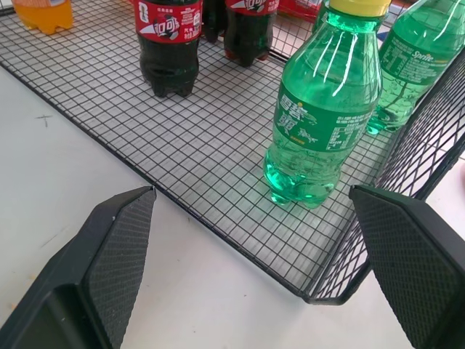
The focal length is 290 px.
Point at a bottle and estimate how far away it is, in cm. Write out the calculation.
Pixel: (330, 90)
Endpoints: (279, 90), (372, 110)
Size in pixels = √((372 - 279)² + (110 - 90)²) = 95 px
Real size ≈ 5.8 cm
Distance = focal length · real size / size in pixels = 290 · 5.8 / 95 = 17.7 cm
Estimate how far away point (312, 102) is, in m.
0.168
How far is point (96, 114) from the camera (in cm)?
28.2
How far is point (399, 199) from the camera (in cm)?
7.9
